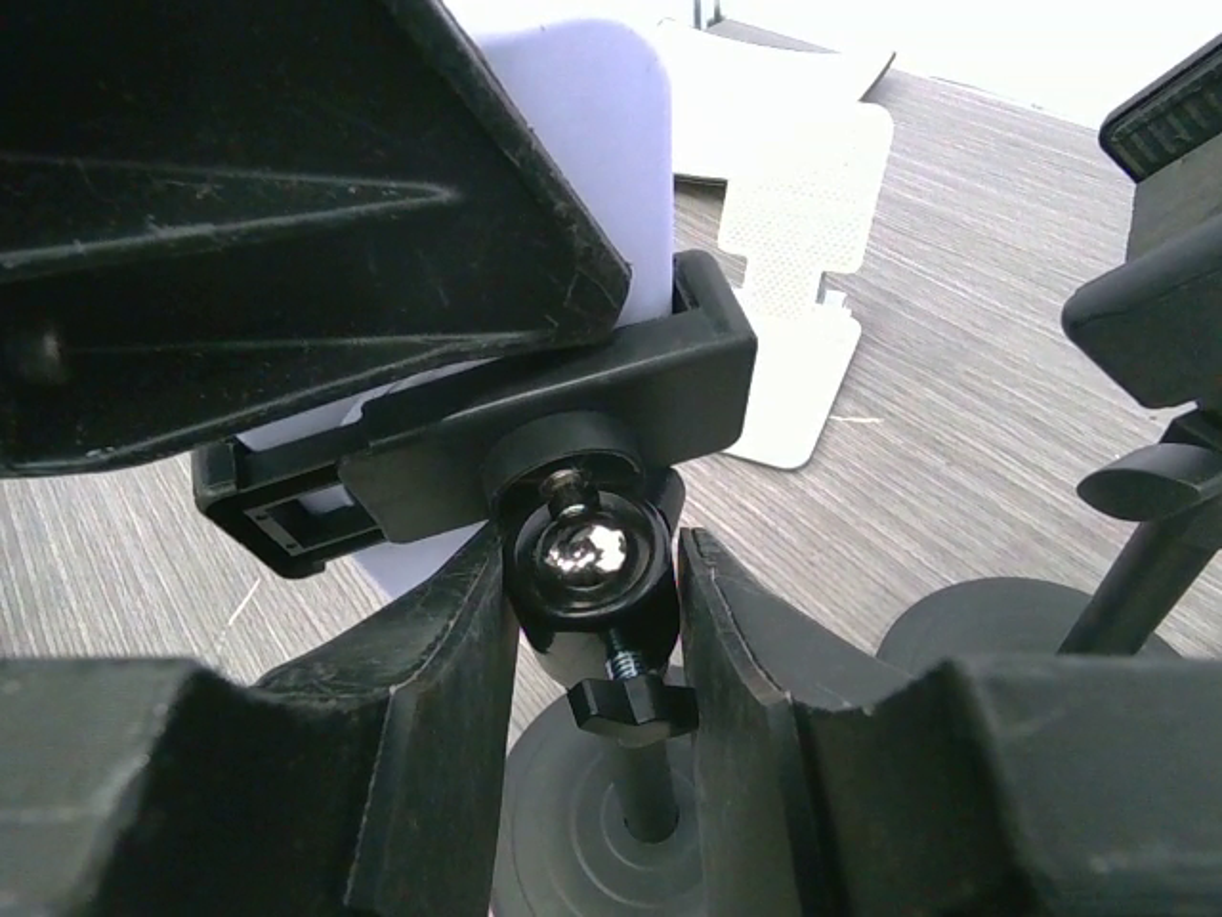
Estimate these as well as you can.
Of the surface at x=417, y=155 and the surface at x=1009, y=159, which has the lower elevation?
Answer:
The surface at x=1009, y=159.
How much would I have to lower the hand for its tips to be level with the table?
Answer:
0.145 m.
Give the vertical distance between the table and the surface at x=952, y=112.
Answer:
0.000 m.
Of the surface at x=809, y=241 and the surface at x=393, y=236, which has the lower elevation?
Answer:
The surface at x=809, y=241.
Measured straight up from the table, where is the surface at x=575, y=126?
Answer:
0.226 m.
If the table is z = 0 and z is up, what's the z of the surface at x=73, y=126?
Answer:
0.245 m.
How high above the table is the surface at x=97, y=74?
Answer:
0.248 m.
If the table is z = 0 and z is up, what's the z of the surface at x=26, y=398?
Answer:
0.225 m.
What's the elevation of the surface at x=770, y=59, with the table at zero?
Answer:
0.017 m.
